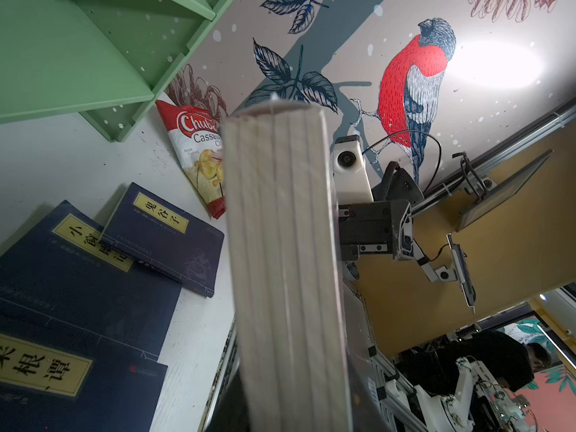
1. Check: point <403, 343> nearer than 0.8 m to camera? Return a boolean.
false
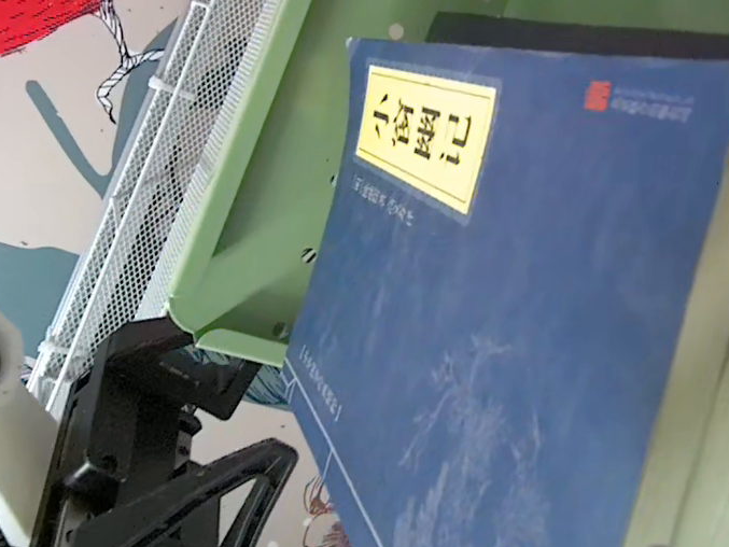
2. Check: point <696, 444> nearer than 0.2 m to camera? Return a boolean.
true
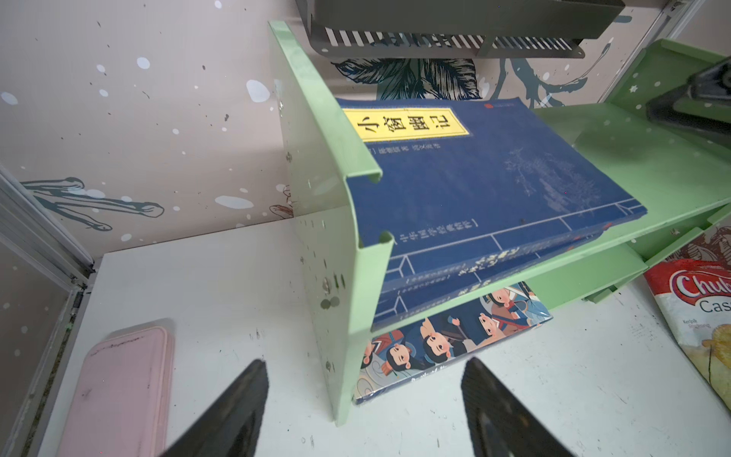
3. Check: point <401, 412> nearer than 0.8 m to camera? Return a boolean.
true
